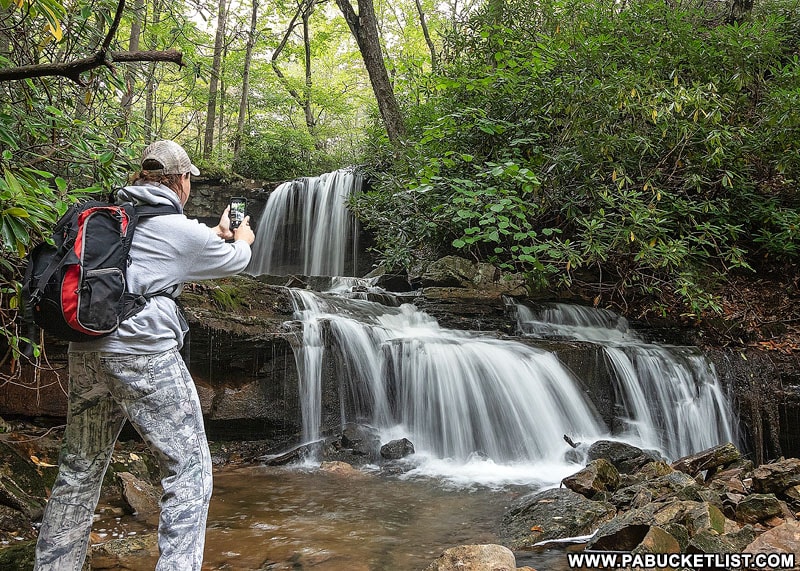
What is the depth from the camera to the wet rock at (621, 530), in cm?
320.5
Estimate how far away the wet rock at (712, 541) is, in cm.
289.6
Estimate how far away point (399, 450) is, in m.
6.004
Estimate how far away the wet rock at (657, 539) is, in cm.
287.1
